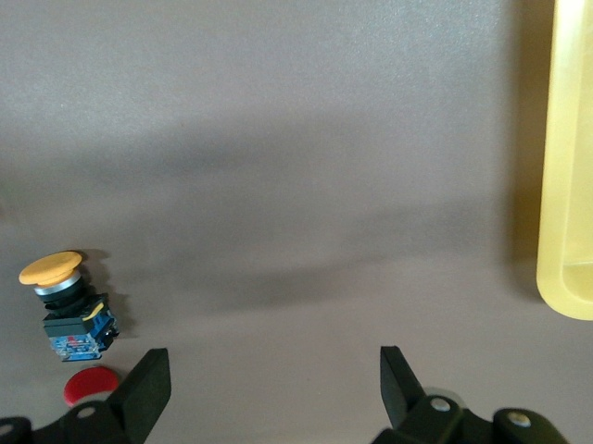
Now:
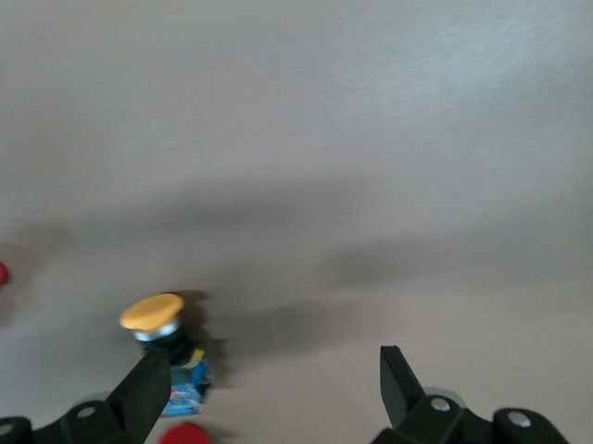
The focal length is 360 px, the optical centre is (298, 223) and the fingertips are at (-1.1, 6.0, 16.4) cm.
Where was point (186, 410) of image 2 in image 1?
[87, 356]
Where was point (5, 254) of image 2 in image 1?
out of view
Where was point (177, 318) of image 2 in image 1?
[76, 274]
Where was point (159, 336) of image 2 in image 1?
[56, 290]
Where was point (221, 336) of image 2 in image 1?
[126, 291]
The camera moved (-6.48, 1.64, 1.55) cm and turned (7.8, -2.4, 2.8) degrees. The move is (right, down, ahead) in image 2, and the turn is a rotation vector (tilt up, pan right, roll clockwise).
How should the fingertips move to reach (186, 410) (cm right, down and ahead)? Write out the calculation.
In image 1: (87, 356)
Lens distortion: small
Corrected for the turn = (87, 356) rotated by (-7.8, 2.4, -2.8) degrees = (102, 422)
Shift in x = 102 - 186 = -84 px
Pixels from centre = 102 - 298 = -196 px
Depth = (focal length · move right - pixels from centre · move ahead) / shift = (360 · (-6.48) - (-196) · 1.55) / (-84) = (-2332.8 - (-303.8)) / (-84) = -2029 / (-84) = 24.2 cm
Right of the camera = (x - centre x) · depth / focal length = (186 - 298) · 24.2 / 360 = -7.5 cm
Down from the camera = (y - centre y) · depth / focal length = (410 - 223) · 24.2 / 360 = 12.6 cm
Offset = (right, down, depth) - fingertips = (-7.5, 12.6, 24.2) - (-1.1, 6.0, 16.4) = (-6.4, 6.6, 7.8) cm
Would the fingertips close on that exact spot? no
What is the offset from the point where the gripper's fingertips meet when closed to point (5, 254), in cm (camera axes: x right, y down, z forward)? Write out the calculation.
In image 1: out of view, so can't triangulate
Estimated depth ≈ 26.2 cm
Right of the camera ≈ -21.7 cm
Down from the camera ≈ 2.3 cm
Offset = (right, down, depth) - fingertips = (-21.7, 2.3, 26.2) - (-1.1, 6.0, 16.4) = (-20.6, -3.7, 9.8) cm
Would the fingertips close on that exact spot? no
